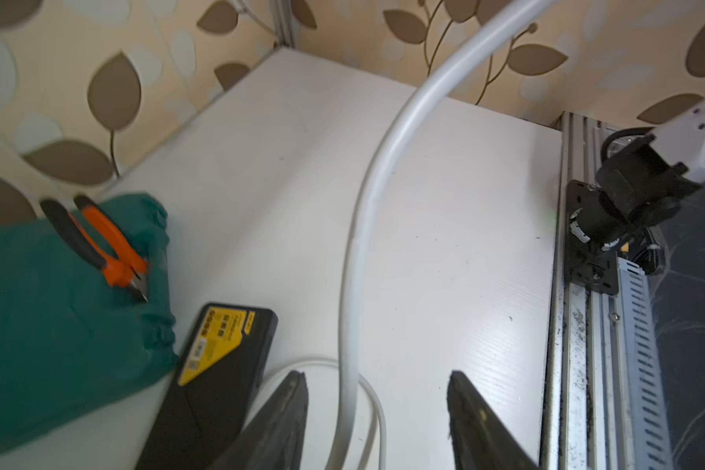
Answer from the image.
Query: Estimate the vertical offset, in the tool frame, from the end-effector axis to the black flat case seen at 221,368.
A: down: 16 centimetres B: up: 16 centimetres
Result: A
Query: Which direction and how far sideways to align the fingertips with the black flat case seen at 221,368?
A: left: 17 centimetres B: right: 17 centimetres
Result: A
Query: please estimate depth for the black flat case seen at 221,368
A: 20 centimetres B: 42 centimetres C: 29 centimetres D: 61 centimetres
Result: C
